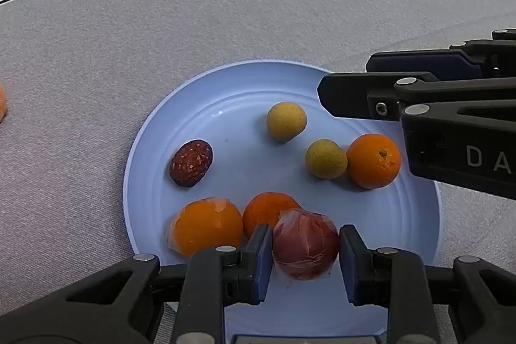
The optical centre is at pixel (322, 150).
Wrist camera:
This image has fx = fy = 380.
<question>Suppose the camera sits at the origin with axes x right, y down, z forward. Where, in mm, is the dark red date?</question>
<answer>(-72, 11, 220)</answer>
